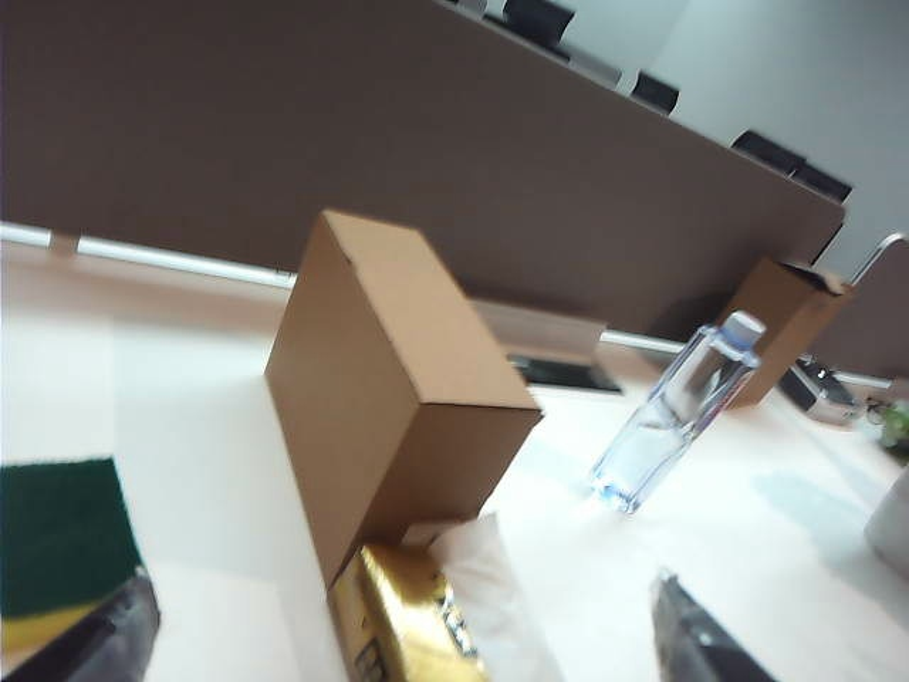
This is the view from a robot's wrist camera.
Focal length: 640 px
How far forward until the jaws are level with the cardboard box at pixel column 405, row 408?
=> about 24.0 centimetres
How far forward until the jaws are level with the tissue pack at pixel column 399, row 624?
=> about 18.0 centimetres
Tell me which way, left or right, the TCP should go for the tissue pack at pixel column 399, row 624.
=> left
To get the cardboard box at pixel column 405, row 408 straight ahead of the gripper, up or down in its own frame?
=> down
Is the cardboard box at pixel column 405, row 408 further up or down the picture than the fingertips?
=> up
